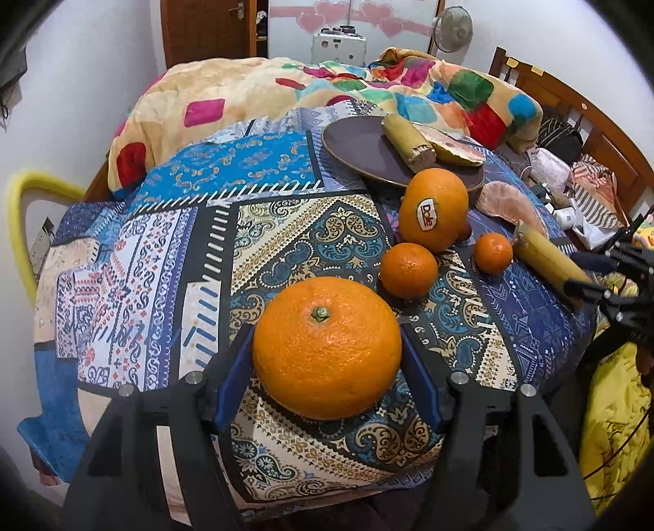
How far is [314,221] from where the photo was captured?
20.1cm

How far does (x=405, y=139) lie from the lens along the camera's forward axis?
0.235 metres

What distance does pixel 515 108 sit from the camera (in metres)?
0.448

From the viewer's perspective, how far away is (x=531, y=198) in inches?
10.24

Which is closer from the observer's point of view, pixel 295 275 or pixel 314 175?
pixel 295 275

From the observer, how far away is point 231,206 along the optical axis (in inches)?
8.24

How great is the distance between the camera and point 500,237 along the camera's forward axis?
165 mm

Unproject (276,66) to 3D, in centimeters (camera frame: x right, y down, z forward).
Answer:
(-17.5, -66.4, 64.3)

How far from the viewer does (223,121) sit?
420mm

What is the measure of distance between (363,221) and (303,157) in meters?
0.116

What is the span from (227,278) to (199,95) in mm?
548

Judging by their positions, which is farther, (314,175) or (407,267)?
(314,175)

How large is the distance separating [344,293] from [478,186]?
8.04 inches

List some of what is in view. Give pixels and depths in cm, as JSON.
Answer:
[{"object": "pomelo wedge", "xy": [454, 147], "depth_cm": 24.8}, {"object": "colourful blanket", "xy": [327, 90], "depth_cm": 42.9}, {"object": "dark plate", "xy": [360, 151], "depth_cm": 25.9}]

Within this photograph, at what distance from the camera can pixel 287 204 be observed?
0.211 m

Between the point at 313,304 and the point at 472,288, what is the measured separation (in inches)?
5.25

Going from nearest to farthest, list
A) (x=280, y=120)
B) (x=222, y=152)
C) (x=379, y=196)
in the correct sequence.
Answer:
1. (x=379, y=196)
2. (x=222, y=152)
3. (x=280, y=120)

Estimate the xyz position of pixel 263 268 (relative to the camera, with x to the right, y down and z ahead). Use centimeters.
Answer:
(-4.4, 0.3, 17.0)
